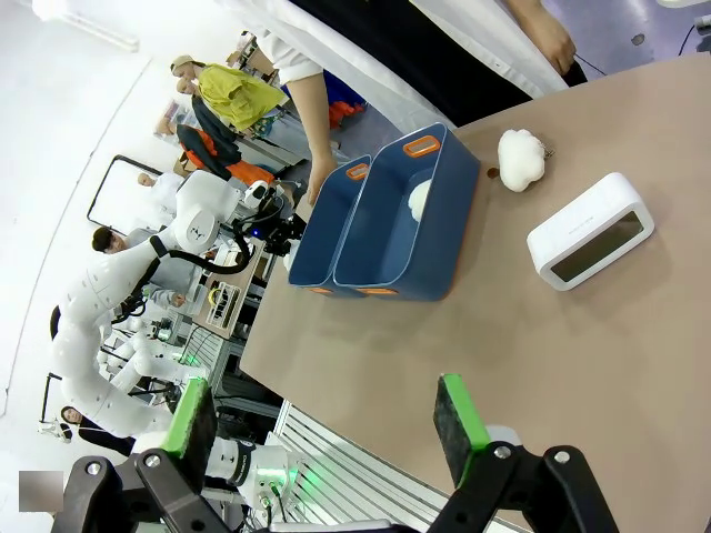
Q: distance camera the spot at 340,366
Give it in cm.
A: Looks like 73.1 centimeters.
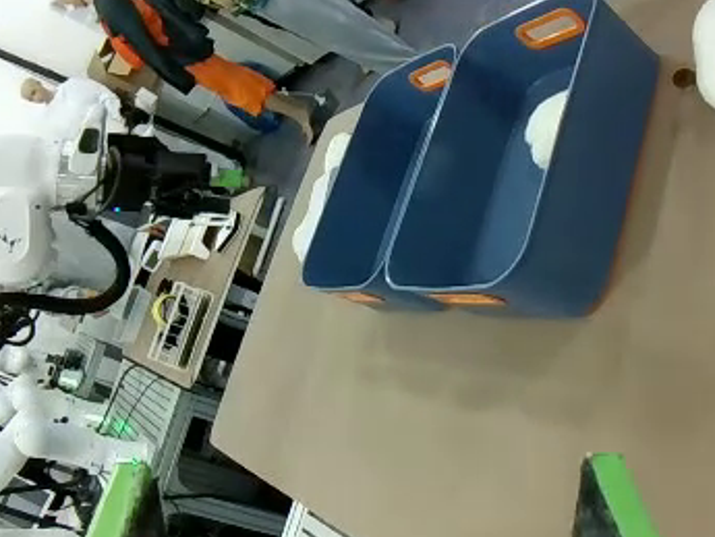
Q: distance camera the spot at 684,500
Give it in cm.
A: Looks like 42.3 centimeters.
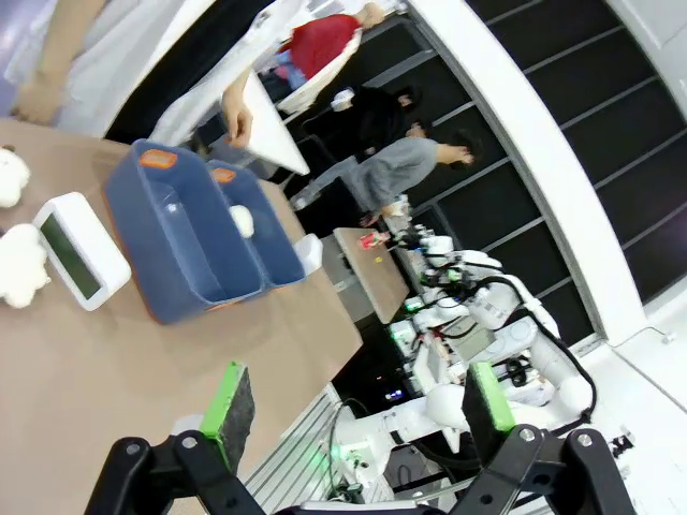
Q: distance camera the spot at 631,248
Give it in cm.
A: Looks like 340.6 centimeters.
